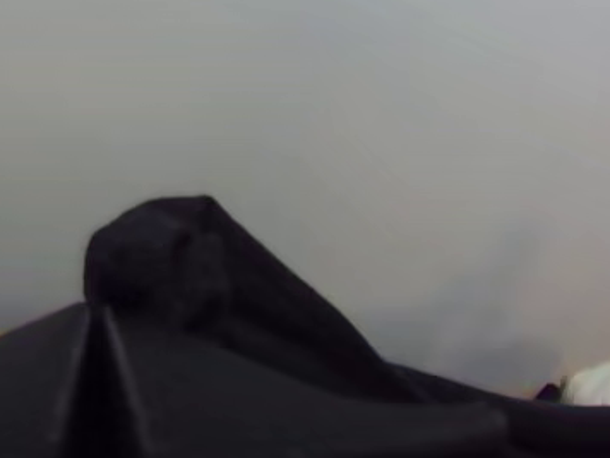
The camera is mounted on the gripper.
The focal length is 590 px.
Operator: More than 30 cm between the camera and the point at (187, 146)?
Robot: yes
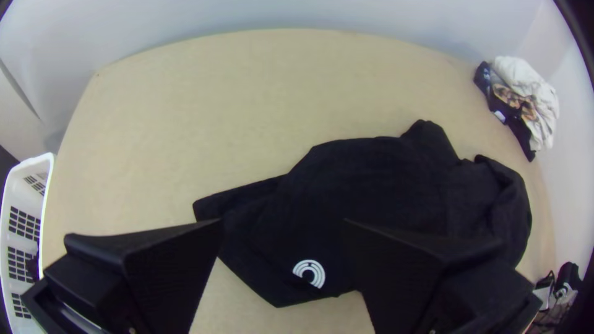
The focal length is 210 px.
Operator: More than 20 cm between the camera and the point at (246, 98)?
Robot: yes
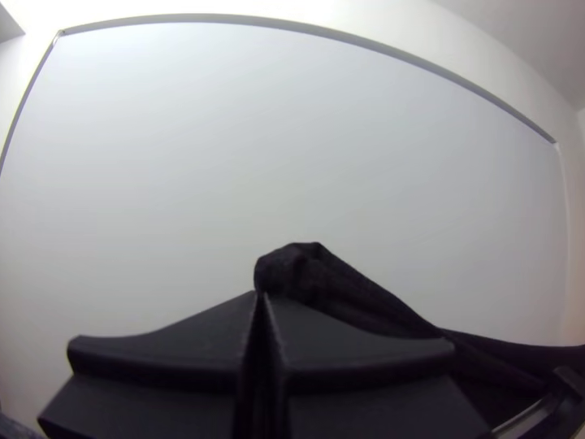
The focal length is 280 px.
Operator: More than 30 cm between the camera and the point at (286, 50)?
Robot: yes
